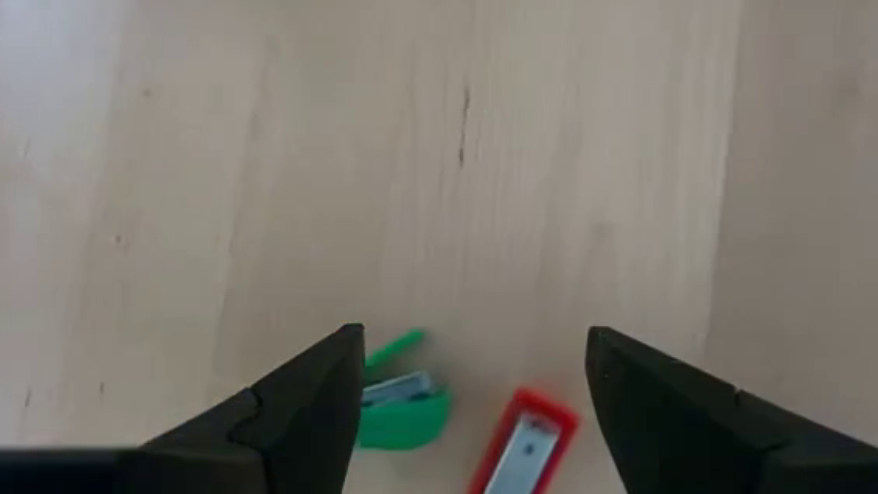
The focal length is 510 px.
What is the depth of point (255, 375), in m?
0.151
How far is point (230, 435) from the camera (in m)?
0.061
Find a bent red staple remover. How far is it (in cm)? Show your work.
Position in the image: (536, 426)
Opposite edges: (481, 462), (543, 492)
Span in the image = √((543 − 481)² + (492 − 462)²) = 69 px
Actual span ≈ 1.8 cm
Distance = focal length × actual span ÷ span in the image = 510 × 1.8 ÷ 69 = 13.3 cm
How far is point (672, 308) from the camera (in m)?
0.141
